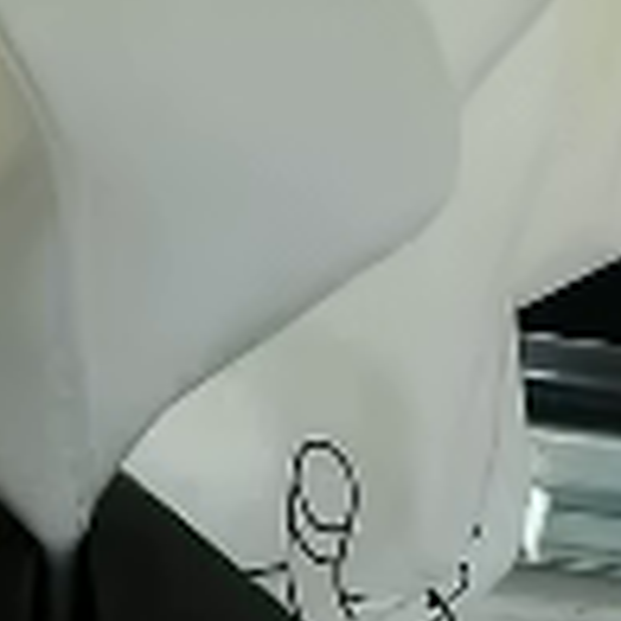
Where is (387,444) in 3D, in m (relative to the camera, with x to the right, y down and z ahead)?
(0.016, 0.028, 0.315)

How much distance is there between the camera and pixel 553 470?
0.38m

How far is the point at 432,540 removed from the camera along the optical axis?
12.88 inches

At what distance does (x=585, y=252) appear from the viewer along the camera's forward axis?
33.2cm

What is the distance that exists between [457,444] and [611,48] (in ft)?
0.29

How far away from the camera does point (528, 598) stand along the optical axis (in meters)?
0.39

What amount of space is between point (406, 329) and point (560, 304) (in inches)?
2.55

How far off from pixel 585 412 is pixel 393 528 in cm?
7.4

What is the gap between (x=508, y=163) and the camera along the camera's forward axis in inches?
12.38

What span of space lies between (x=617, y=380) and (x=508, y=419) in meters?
0.05

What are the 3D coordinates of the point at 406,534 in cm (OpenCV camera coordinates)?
(2.0, 4.8, 32.4)

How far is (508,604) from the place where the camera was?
39.4cm

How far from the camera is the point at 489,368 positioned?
1.062 feet

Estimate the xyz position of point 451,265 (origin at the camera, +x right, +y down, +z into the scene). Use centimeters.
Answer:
(2.8, -0.9, 31.1)

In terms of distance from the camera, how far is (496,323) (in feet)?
1.06

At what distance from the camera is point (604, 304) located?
1.189 ft
